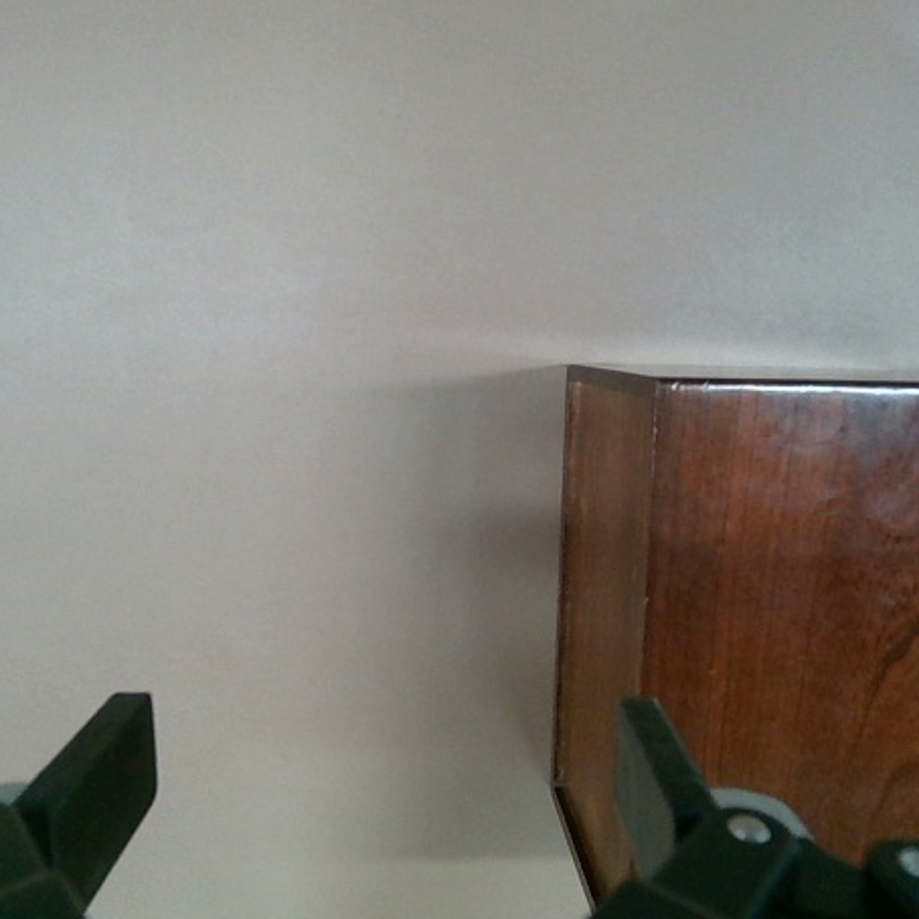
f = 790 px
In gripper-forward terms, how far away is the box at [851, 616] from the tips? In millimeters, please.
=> 237
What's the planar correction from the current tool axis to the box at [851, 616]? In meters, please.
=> 0.227 to the right and 0.049 down
